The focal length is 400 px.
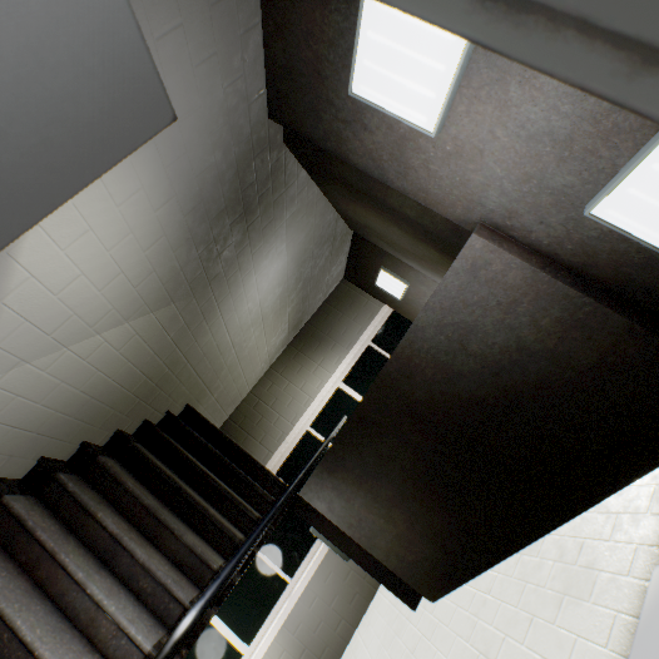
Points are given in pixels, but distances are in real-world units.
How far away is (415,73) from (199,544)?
3145mm

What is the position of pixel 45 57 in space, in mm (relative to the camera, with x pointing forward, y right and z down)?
(588, -448, -431)

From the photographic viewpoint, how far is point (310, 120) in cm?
236

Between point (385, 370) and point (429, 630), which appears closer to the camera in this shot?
point (385, 370)

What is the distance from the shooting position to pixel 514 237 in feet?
7.10

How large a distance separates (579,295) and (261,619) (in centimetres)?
551

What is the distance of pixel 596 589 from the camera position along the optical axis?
7.18 ft

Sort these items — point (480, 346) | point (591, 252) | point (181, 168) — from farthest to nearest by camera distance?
1. point (480, 346)
2. point (181, 168)
3. point (591, 252)

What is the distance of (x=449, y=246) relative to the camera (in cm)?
292

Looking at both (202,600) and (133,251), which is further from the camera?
(133,251)

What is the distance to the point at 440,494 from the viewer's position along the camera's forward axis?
3.14 metres

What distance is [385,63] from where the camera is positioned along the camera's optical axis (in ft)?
5.78

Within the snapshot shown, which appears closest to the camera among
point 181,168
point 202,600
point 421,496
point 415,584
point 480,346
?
point 202,600

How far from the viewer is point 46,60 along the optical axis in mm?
592

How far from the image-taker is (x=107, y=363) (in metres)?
2.64

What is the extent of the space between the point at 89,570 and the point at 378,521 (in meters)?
2.26

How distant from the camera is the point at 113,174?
1795 millimetres

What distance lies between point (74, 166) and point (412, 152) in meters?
1.80

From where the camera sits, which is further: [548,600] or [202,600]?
[548,600]

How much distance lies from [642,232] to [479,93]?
89 cm

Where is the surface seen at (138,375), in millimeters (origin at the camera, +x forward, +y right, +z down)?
(3082, -1496, 348)

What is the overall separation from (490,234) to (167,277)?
2.02 m

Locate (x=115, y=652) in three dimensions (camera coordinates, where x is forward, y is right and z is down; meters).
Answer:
(2.08, -1.09, 1.63)
